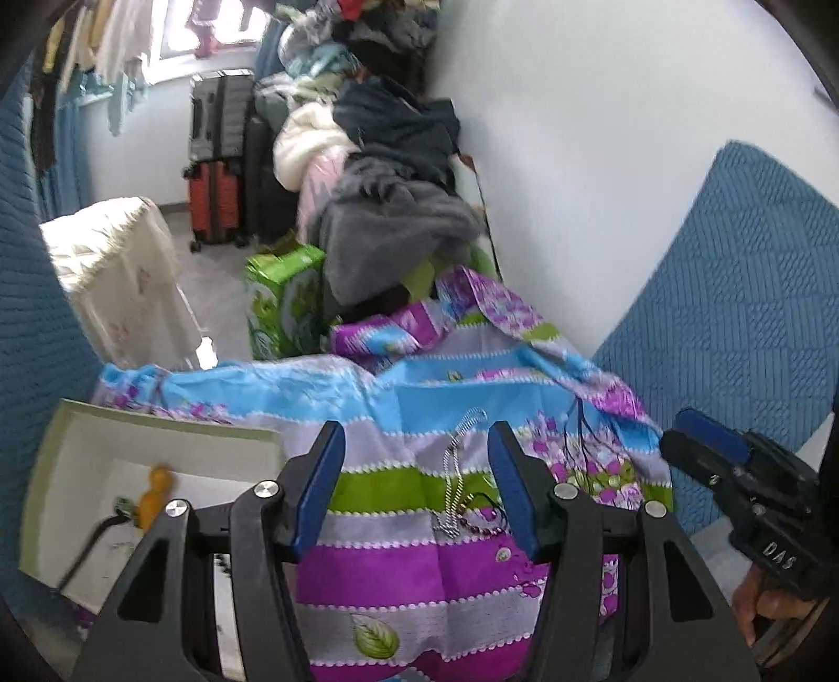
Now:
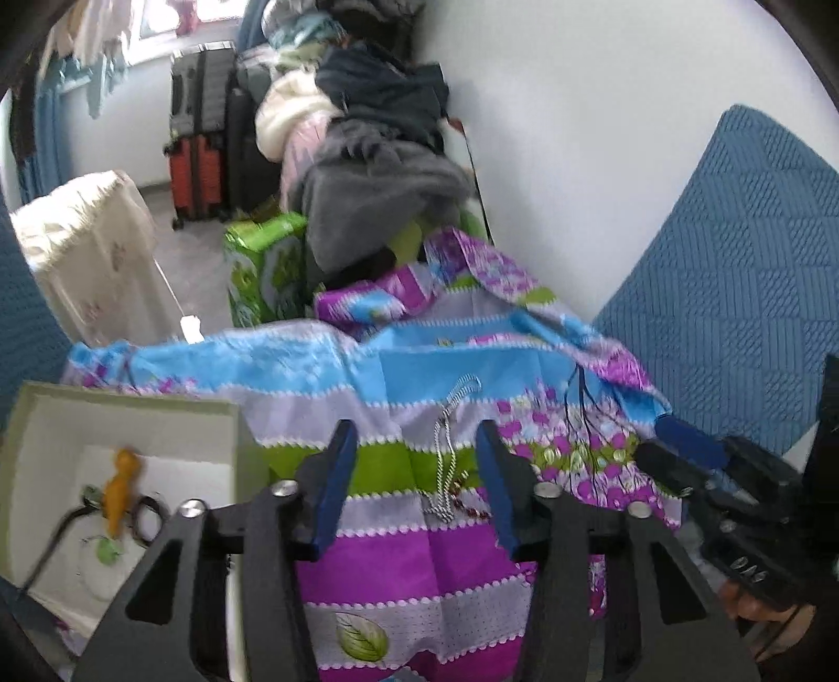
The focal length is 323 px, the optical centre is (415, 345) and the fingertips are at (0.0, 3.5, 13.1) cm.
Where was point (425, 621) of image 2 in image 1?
[431, 622]
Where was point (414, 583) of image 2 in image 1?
[423, 589]
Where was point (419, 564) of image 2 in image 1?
[428, 574]
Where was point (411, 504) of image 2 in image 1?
[422, 522]
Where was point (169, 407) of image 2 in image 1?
[201, 430]
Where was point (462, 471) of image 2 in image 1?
[468, 494]
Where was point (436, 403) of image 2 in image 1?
[445, 433]
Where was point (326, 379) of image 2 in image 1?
[348, 410]
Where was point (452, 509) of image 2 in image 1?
[458, 526]
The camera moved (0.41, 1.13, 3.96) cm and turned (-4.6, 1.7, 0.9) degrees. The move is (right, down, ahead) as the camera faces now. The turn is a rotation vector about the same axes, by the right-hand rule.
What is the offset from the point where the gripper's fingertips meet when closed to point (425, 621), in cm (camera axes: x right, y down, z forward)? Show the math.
Match in image 1: (431, 622)
Lens distortion: too large to triangulate
Depth by eye ~ 16.9 cm
Right of the camera ~ 0.7 cm
Down from the camera ~ 19.9 cm
From the fingertips = (right, down, depth) - fingertips = (0.7, 19.9, 16.9) - (0.0, 3.5, 13.1) = (0.7, 16.4, 3.8) cm
Would closing now pinch that exact spot? no
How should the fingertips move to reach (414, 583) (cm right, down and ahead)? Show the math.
Match in image 1: (423, 589)
Lens distortion: too large to triangulate
Depth by eye ~ 19.5 cm
Right of the camera ~ -0.1 cm
Down from the camera ~ 17.9 cm
From the fingertips = (right, down, depth) - fingertips = (-0.1, 17.9, 19.5) - (0.0, 3.5, 13.1) = (-0.1, 14.4, 6.4) cm
Would closing now pinch that exact spot? no
